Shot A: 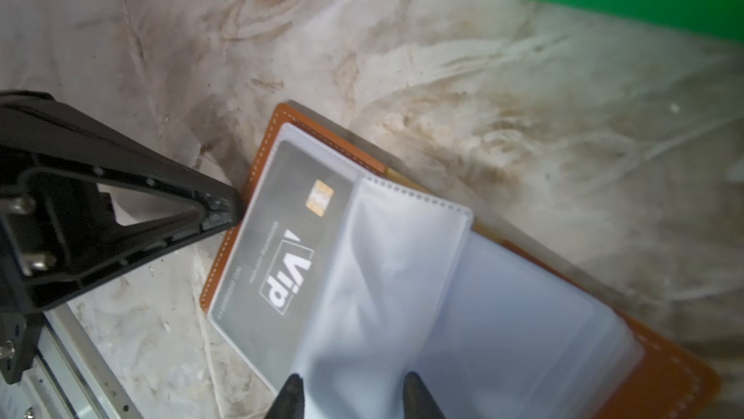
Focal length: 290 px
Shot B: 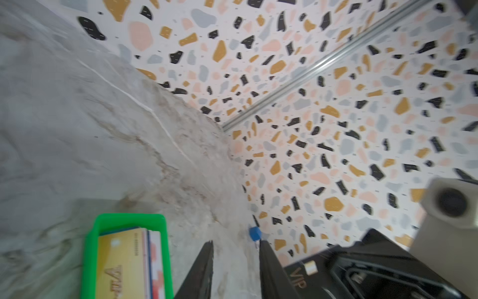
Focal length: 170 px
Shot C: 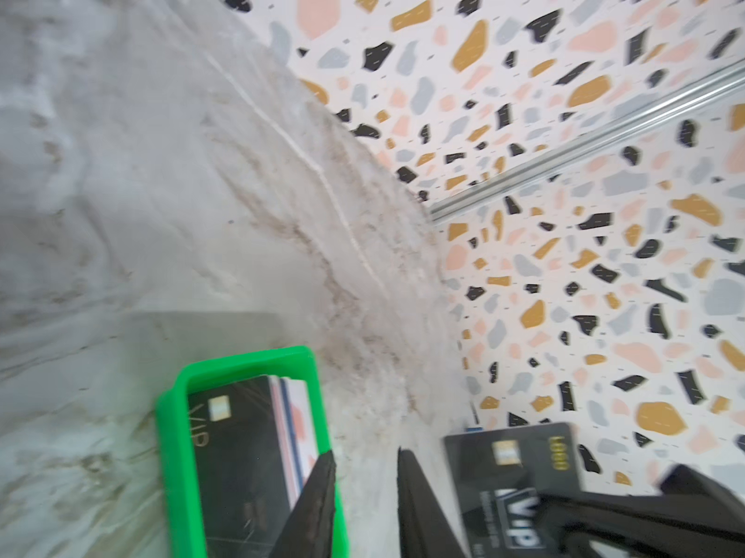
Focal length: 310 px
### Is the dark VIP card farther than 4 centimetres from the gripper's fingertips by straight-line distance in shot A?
Yes

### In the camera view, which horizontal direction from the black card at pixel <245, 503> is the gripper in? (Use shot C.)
Right

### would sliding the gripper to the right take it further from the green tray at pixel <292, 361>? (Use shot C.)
Yes

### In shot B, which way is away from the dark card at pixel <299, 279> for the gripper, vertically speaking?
Up

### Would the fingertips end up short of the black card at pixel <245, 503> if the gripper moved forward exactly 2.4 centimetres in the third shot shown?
Yes

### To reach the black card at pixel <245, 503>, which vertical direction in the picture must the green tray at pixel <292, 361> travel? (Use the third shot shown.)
Down

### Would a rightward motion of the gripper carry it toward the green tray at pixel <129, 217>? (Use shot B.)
No

